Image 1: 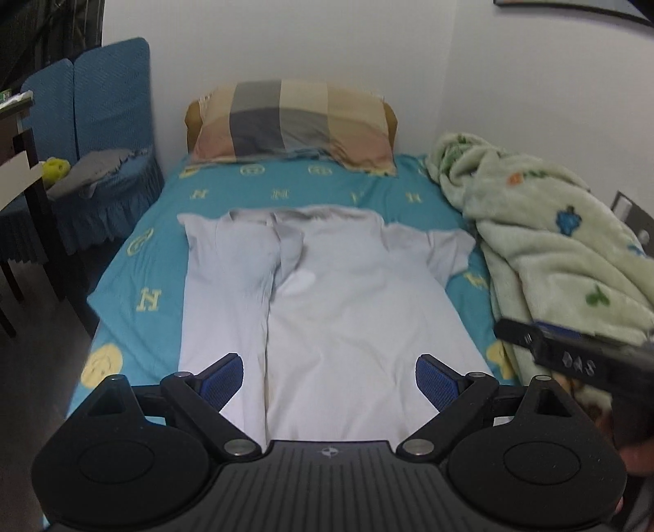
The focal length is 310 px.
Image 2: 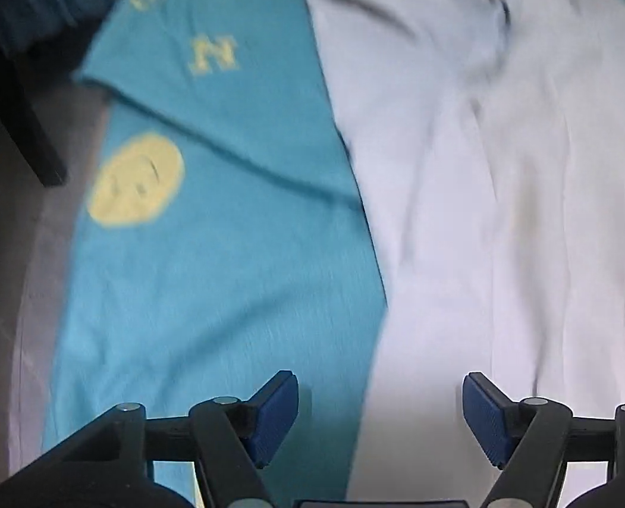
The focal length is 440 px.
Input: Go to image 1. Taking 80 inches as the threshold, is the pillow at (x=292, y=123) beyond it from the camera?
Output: No.
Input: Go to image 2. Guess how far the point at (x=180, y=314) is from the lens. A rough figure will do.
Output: 9 inches.
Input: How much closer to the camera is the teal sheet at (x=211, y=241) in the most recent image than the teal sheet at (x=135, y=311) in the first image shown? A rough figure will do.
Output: 6 inches.
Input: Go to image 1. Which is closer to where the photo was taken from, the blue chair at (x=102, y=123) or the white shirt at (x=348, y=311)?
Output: The white shirt.
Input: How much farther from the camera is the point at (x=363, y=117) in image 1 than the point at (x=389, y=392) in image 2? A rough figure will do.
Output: 31 inches.
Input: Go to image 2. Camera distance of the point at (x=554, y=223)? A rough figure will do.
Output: 9 inches.
